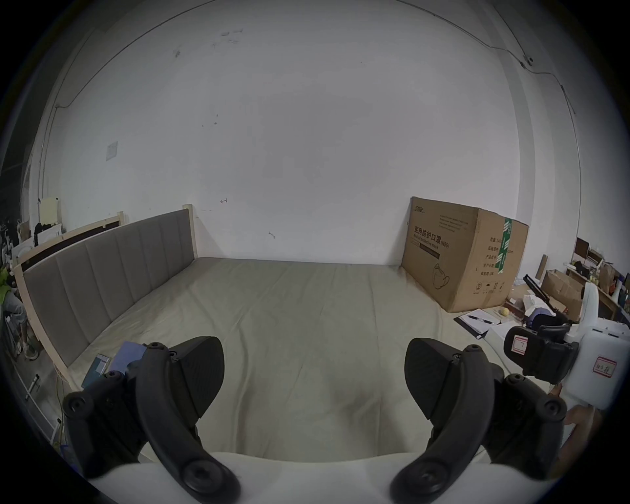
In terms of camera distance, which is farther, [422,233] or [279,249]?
[279,249]

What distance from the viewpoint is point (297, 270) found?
1.073 m

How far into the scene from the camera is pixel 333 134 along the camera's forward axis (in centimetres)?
98.4

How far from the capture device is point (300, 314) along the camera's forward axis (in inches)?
27.12

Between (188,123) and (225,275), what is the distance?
110.3cm

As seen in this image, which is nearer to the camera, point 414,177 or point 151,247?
point 151,247

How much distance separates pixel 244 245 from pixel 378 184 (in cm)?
96.1

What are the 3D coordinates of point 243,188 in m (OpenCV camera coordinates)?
(-0.456, -0.405, 1.079)

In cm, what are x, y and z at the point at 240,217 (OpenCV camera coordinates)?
(-48.8, -23.3, 113.6)

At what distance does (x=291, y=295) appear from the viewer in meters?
0.817

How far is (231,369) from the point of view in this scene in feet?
1.352

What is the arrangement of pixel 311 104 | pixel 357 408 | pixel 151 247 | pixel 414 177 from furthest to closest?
1. pixel 414 177
2. pixel 311 104
3. pixel 151 247
4. pixel 357 408

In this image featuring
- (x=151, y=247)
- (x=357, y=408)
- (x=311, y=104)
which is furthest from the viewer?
(x=311, y=104)

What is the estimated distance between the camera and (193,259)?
3.693 ft

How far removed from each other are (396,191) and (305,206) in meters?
0.602

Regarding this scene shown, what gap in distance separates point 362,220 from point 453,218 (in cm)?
56.9

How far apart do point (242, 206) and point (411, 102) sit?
53.51 inches

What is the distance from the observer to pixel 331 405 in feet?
1.122

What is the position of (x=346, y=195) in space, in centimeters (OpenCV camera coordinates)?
(19.3, -35.8, 111.0)

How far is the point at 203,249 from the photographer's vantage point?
1197 millimetres

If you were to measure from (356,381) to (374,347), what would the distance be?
150 millimetres

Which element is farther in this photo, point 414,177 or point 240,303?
point 414,177

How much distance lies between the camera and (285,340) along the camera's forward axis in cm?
54.8
